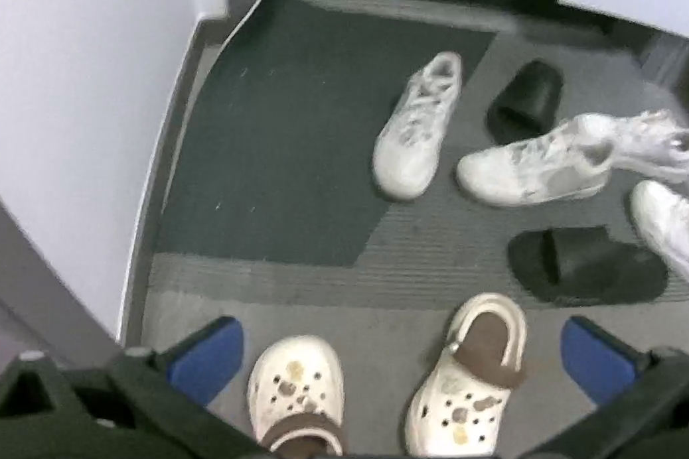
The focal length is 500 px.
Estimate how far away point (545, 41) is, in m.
1.116
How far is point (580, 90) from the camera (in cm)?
102.7
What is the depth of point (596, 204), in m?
0.845
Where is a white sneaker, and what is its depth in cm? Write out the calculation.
Pixel: (408, 145)
Opposite edges: (391, 116), (445, 132)
Size in the image = √((445 − 391)² + (132 − 116)²) = 56 px
Real size ≈ 9.1 cm
Depth = focal length × real size ÷ size in the image = 500 × 9.1 ÷ 56 = 81.2 cm
